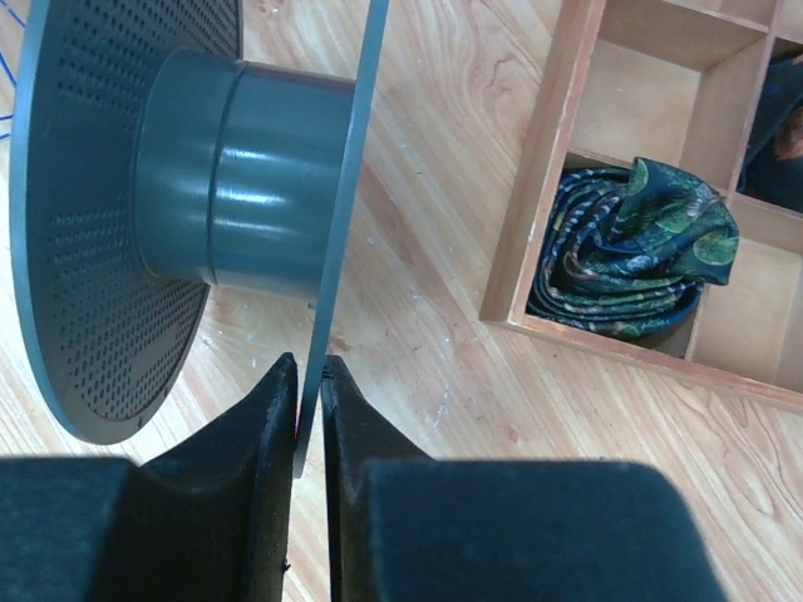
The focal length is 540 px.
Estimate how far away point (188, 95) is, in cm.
14.5
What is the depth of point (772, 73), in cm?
26.0
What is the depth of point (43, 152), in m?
0.11
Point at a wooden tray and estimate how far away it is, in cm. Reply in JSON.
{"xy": [658, 62], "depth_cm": 30.4}
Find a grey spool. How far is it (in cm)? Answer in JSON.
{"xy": [185, 151], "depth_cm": 14.4}
